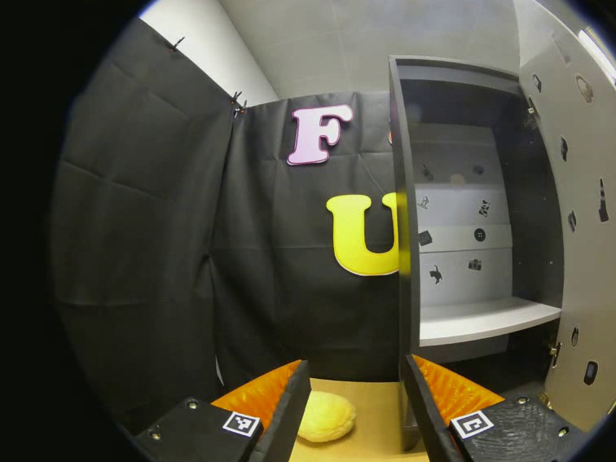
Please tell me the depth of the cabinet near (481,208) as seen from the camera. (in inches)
Approximately 25.1 in.
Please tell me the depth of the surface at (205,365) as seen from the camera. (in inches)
Approximately 36.6 in.
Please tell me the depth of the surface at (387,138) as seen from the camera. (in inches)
Approximately 39.7 in.
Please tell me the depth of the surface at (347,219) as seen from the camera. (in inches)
Approximately 36.8 in.
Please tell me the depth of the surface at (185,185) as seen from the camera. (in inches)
Approximately 40.9 in.
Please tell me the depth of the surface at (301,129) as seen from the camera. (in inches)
Approximately 44.3 in.
